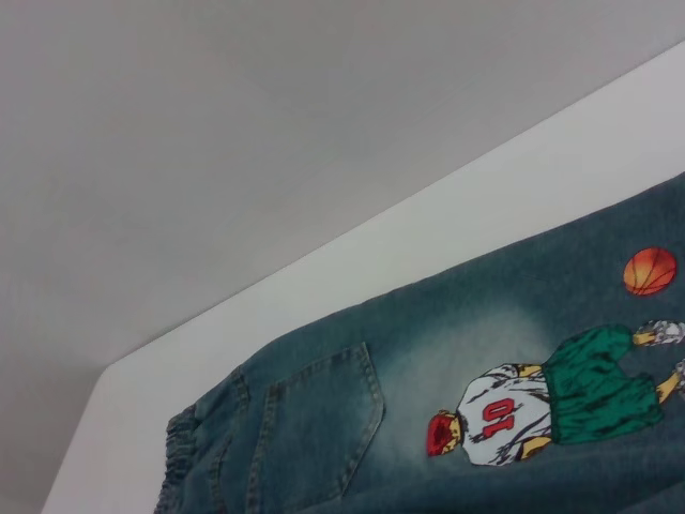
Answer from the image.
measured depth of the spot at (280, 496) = 458 millimeters
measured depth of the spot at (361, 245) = 568 millimeters
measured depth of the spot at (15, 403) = 1020 millimeters
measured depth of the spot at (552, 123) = 461 millimeters
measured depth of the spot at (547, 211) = 418 millimeters
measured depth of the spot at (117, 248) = 651 millimeters
